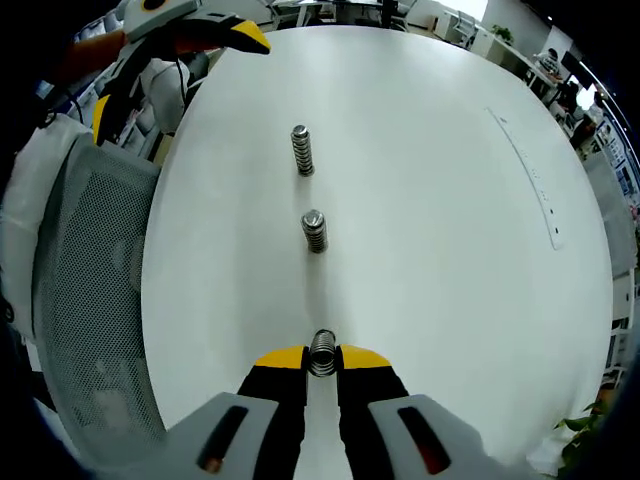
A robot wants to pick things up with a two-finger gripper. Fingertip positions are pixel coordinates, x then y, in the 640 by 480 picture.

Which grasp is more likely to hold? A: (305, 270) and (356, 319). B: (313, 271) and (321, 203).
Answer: B

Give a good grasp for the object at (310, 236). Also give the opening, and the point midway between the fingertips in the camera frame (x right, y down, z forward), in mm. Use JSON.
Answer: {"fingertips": [[292, 208], [342, 264]], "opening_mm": 59, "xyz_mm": [-6, -10, 156]}

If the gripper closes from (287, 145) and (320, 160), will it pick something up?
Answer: Yes

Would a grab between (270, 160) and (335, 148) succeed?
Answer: Yes

